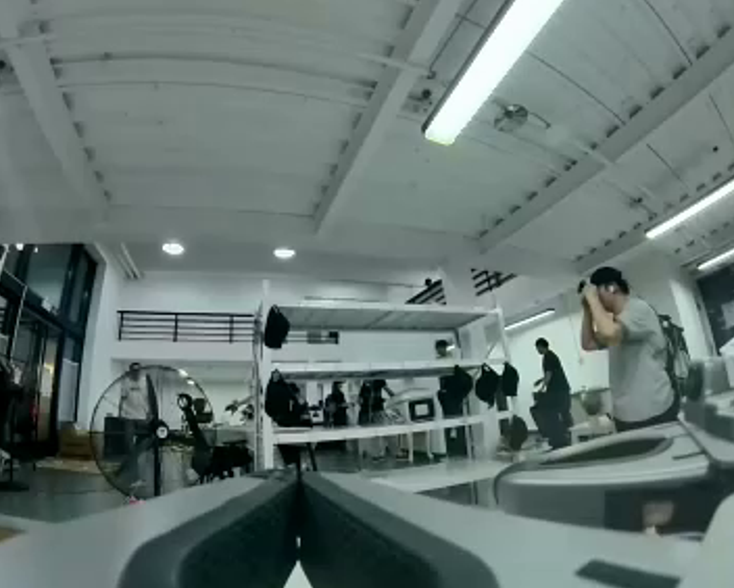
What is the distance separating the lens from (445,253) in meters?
3.48

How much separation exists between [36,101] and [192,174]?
3.903 ft

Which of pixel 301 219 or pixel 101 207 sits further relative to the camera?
pixel 301 219

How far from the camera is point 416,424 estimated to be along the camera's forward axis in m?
2.02

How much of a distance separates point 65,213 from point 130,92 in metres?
1.42

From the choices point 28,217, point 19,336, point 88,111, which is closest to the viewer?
point 88,111

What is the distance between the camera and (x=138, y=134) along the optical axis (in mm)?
1616

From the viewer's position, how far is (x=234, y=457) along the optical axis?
105.24 inches

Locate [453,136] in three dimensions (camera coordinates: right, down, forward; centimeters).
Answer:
(52.2, -90.8, 178.2)

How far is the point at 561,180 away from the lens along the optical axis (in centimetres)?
273.2

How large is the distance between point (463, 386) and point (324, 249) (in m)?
1.73

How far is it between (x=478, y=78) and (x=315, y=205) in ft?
5.51

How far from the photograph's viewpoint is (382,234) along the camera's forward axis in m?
3.20

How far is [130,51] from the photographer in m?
1.12

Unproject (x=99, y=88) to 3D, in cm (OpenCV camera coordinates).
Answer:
(-142.8, -123.5, 122.6)

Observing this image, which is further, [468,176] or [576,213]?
[576,213]

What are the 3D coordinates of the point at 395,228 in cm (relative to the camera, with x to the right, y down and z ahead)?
(29.5, -67.2, 327.6)

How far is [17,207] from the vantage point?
168.4 centimetres

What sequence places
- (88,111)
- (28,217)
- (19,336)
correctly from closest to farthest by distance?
(88,111) < (28,217) < (19,336)

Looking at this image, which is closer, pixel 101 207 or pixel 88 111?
pixel 88 111

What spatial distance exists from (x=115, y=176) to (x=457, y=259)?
10.999 feet

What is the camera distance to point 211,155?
77.60 inches

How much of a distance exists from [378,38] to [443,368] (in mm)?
2115
